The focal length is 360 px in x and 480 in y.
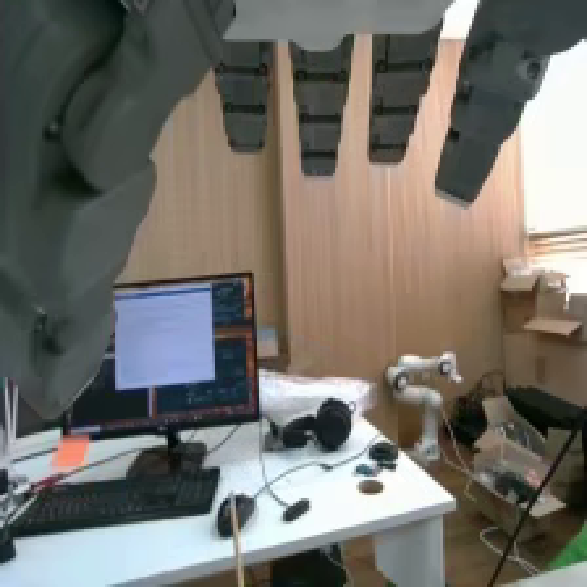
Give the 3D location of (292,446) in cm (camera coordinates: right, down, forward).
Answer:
(-1.4, 33.1, 102.0)

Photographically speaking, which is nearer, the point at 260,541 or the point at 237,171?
the point at 260,541

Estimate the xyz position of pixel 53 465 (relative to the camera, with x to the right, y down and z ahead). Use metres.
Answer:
(-0.616, 0.330, 0.900)

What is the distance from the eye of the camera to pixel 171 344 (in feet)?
3.280

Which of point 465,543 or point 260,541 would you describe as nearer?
point 260,541

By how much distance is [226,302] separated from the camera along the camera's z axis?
1022 mm

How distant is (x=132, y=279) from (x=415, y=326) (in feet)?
6.922

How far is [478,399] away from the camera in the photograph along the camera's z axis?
292.9 centimetres

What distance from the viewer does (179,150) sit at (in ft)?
8.380

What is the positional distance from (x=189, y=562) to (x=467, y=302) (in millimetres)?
2824

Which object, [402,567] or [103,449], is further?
[103,449]

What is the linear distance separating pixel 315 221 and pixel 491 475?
1602mm

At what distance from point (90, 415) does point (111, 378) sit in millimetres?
90

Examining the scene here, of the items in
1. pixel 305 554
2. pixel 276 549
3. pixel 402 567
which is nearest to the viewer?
pixel 276 549

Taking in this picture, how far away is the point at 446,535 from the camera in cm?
191.6

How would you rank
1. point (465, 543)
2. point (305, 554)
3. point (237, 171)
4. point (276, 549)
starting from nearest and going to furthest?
point (276, 549)
point (305, 554)
point (465, 543)
point (237, 171)

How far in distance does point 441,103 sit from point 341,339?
1.686 meters

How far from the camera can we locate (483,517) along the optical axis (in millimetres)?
2022

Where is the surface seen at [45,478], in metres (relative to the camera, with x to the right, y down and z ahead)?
(-0.684, 0.382, 0.969)

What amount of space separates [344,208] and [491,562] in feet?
5.969

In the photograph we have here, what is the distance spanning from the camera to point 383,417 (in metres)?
2.696

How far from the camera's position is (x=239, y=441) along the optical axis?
1107mm

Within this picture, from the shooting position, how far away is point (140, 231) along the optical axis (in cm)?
248.8
